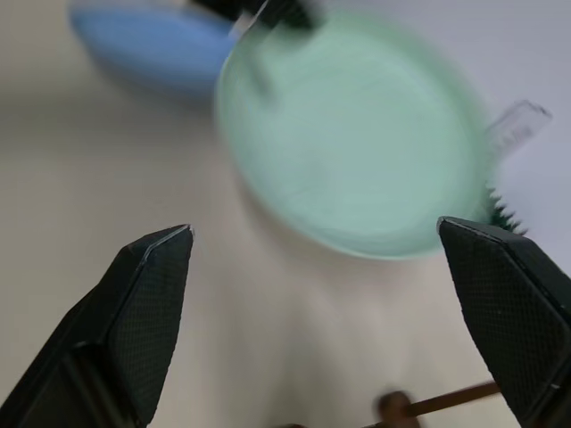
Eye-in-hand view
Operator: If I'm looking through this camera, how far away is the surface at (360, 103)?
Robot: Approximately 264 mm.
Operator: Say which is more distant from the camera: the surface at (366, 48) or the surface at (141, 307).
Robot: The surface at (366, 48).
Operator: i need the depth for the surface at (172, 315)
Robot: Approximately 83 mm.
